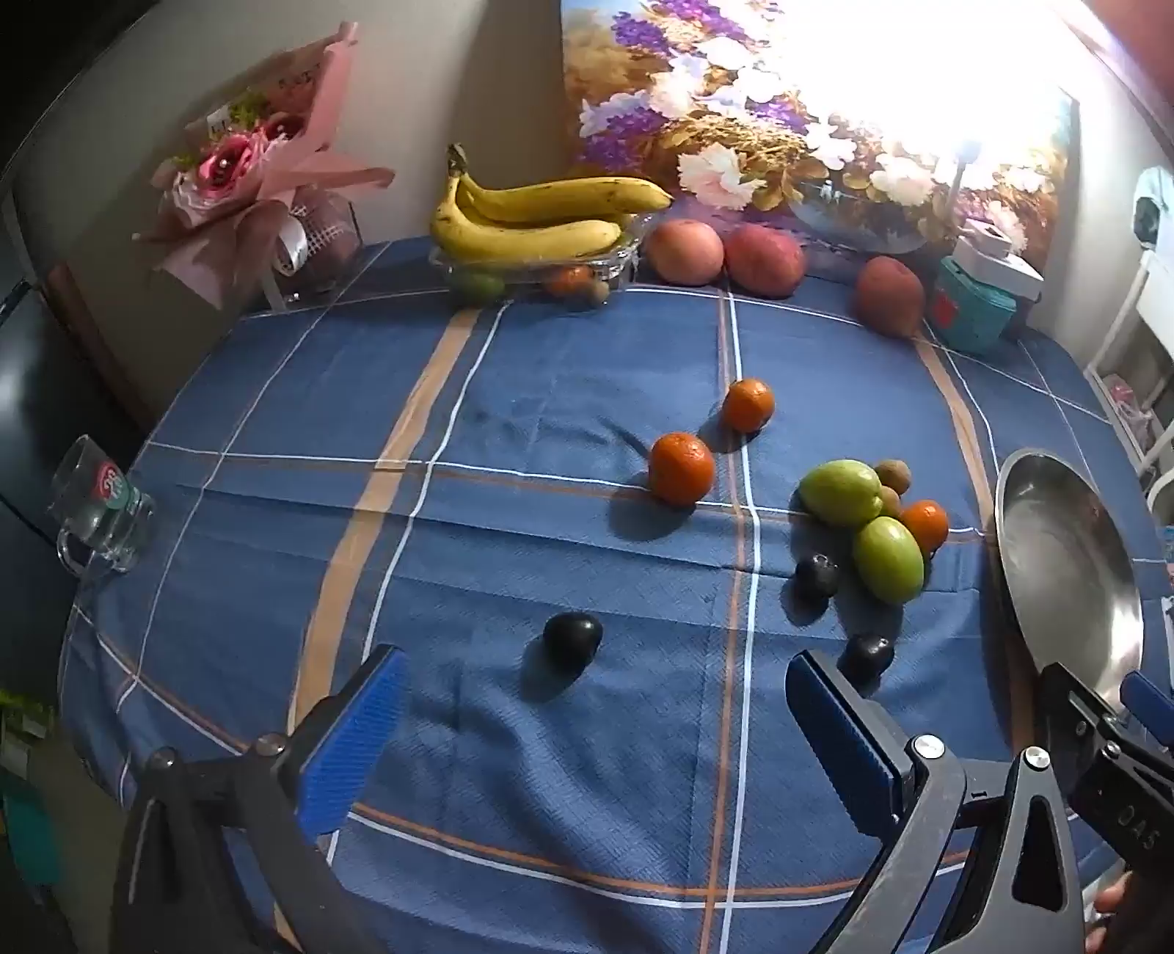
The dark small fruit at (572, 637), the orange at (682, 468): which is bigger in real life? orange
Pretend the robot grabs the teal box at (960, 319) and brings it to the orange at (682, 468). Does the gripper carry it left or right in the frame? left
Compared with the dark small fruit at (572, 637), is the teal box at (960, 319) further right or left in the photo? right
